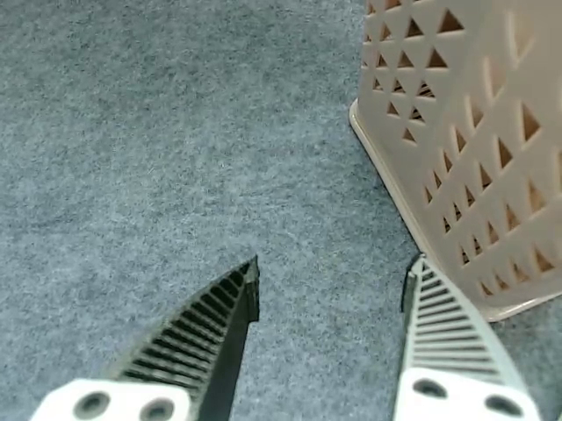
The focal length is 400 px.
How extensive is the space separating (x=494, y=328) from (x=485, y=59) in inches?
5.13

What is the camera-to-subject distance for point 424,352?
8.2cm

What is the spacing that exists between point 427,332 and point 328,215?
0.131 m

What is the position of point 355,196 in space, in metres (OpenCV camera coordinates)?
(0.041, -0.008, 0.220)

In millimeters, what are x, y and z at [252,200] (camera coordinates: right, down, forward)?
(-16, -6, 225)

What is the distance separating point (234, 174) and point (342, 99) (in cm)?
8.2

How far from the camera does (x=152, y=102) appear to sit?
0.850 feet

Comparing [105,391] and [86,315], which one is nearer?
[105,391]

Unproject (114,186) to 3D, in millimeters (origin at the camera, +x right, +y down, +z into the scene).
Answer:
(-99, -14, 238)

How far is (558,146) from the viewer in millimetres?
93

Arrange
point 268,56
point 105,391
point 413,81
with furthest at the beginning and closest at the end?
point 268,56 > point 413,81 > point 105,391

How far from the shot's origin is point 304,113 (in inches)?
9.60

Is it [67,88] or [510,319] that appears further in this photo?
[67,88]

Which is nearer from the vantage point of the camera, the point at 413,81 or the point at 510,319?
the point at 413,81

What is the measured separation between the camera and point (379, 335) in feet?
0.626

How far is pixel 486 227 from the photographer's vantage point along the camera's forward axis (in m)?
0.138

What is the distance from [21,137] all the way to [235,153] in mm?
144

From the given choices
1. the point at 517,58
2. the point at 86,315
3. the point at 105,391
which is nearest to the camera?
the point at 105,391

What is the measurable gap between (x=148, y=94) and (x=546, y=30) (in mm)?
231

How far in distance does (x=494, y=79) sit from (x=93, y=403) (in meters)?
0.121

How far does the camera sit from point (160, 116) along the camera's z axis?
25.4cm

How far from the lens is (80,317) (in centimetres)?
20.9

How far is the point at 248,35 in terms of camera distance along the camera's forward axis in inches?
10.77
